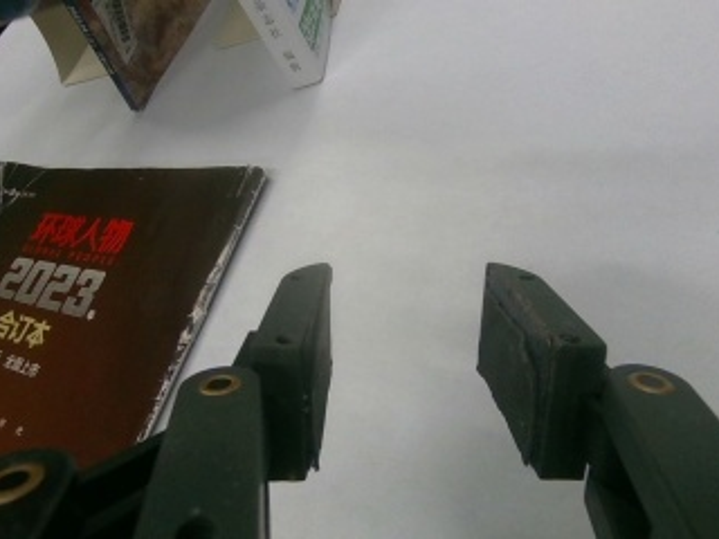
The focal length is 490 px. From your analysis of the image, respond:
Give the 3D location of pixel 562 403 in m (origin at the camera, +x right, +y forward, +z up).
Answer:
(0.030, 0.072, -0.020)

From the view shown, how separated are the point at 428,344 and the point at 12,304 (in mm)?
210

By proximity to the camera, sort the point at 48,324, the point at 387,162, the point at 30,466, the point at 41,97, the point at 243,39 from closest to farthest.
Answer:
the point at 30,466
the point at 387,162
the point at 48,324
the point at 243,39
the point at 41,97

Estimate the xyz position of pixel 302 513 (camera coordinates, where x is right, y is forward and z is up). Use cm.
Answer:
(-1.6, 13.9, -7.0)

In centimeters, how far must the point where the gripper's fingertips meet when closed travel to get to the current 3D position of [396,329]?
4.4

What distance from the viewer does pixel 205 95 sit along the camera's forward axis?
267 mm

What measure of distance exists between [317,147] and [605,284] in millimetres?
127

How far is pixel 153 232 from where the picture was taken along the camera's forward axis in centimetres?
22.1

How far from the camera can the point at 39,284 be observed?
237 millimetres

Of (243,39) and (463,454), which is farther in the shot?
(243,39)

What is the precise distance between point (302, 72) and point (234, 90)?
0.050m

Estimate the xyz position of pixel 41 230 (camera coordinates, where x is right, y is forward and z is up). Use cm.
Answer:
(-17.0, 26.1, 2.1)

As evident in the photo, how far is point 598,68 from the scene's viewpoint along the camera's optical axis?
0.172m

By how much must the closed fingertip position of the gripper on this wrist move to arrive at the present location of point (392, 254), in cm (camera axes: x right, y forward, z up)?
(0.2, 5.7, 1.2)

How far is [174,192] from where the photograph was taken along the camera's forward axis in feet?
0.748

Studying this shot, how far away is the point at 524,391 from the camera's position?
0.079 meters

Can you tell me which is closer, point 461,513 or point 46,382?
point 461,513

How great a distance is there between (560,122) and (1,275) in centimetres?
27.7

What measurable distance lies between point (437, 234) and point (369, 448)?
0.072m

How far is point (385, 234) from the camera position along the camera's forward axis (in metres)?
0.174

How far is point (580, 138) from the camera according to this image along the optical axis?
0.530 feet

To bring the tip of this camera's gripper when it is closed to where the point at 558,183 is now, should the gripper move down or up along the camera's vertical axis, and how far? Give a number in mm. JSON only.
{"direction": "up", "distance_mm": 35}

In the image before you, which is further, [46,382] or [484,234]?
[46,382]

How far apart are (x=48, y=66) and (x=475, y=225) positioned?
389 mm

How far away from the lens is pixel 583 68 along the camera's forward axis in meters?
0.175

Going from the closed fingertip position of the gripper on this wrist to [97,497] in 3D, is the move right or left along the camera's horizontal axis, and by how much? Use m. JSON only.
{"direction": "left", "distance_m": 0.042}

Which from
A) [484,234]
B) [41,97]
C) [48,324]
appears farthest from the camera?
[41,97]
